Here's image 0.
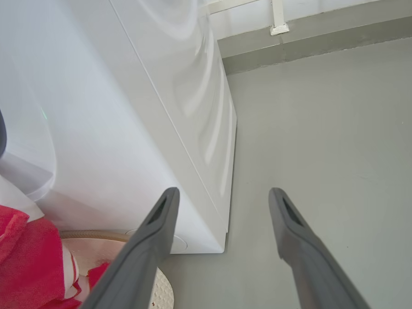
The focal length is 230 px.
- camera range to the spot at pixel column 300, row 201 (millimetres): 463
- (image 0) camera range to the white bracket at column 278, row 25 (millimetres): 989
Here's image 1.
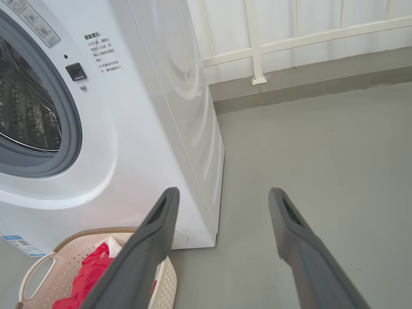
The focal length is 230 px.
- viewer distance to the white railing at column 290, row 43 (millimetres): 1166
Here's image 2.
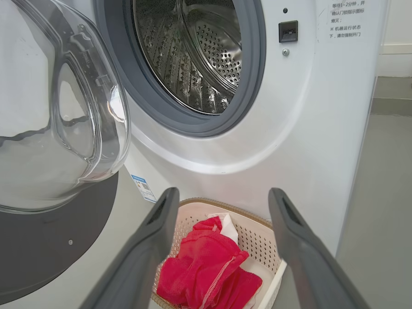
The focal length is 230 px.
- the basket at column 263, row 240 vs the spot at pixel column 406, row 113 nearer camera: basket at column 263, row 240
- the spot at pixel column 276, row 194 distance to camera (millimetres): 95
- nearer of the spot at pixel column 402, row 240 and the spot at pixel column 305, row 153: spot at pixel column 305, row 153
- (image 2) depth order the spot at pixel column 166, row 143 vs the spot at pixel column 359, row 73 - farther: spot at pixel column 166, row 143
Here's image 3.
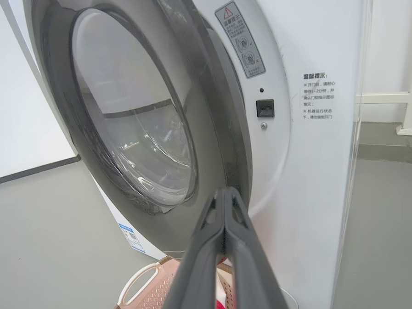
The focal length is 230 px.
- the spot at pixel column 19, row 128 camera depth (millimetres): 1534
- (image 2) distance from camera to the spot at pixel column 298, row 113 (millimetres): 306
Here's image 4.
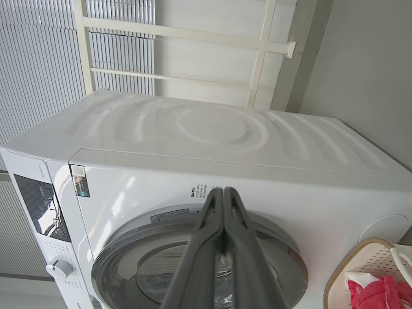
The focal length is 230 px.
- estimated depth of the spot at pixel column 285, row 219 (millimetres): 431
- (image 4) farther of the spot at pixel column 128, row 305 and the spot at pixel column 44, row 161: spot at pixel column 128, row 305
